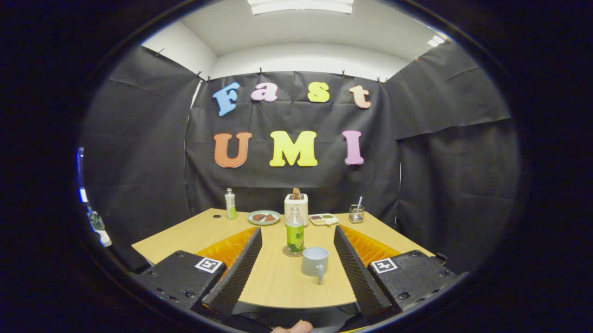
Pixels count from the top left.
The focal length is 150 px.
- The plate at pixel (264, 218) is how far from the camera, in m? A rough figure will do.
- 0.82 meters
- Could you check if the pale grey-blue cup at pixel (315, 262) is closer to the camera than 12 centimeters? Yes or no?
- no
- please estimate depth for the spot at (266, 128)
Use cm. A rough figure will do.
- 107 centimeters
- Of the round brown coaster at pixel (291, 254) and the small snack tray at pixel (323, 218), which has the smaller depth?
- the round brown coaster
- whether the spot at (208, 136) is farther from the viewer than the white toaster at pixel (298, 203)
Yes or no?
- yes
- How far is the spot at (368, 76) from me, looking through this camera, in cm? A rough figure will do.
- 116 centimeters
